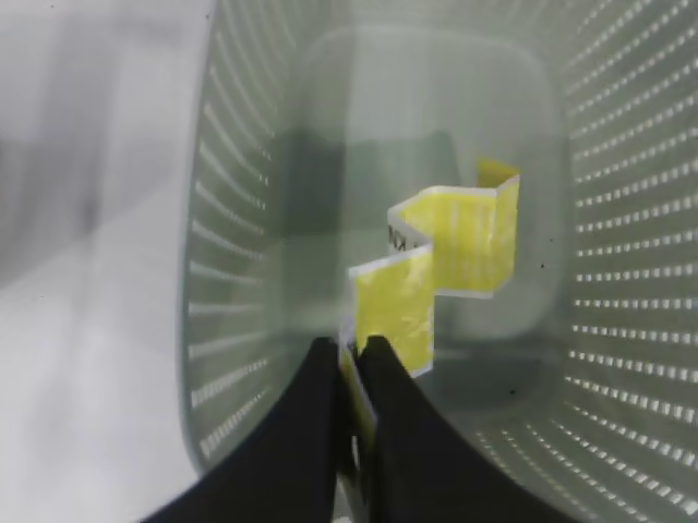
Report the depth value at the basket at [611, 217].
~23.8 cm
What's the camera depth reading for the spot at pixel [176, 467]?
~21.0 cm
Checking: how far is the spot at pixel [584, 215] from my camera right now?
~23.9 cm
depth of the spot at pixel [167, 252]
~22.3 cm
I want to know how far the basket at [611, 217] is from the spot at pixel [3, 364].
~26.0 cm
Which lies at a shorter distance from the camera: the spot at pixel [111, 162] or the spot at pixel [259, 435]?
the spot at pixel [259, 435]
